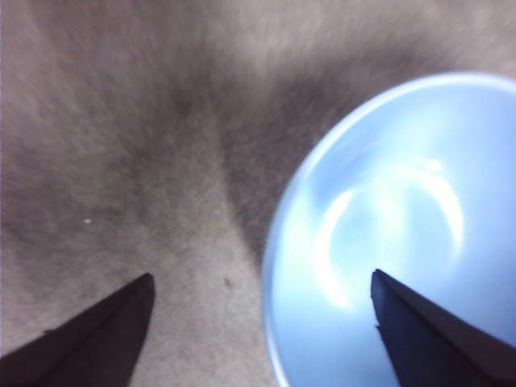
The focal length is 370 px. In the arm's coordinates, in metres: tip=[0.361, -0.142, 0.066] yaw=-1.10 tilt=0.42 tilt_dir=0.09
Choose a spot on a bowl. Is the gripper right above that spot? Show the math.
Bowl: pixel (403, 210)
Spot straight below the gripper: (266, 281)
Offset right in the picture ~ 0.067 m
Offset up in the picture ~ 0.023 m
Picture right, in the arm's axes = (cos(yaw), sin(yaw)) = (cos(-1.10), sin(-1.10)) = (0.454, -0.891)
Picture up, in the arm's axes = (-sin(yaw), cos(yaw)) = (0.891, 0.454)
Move = offset right * picture right + offset up * picture up = 0.067 * (0.454, -0.891) + 0.023 * (0.891, 0.454) = (0.051, -0.049) m
New position = tip + move = (0.361, -0.142) + (0.051, -0.049) = (0.412, -0.191) m
Distance to move = sqrt(0.051**2 + (-0.049)**2) = 0.071 m
Lined up (within 0.02 m)? 0.071 >= 0.02, so no
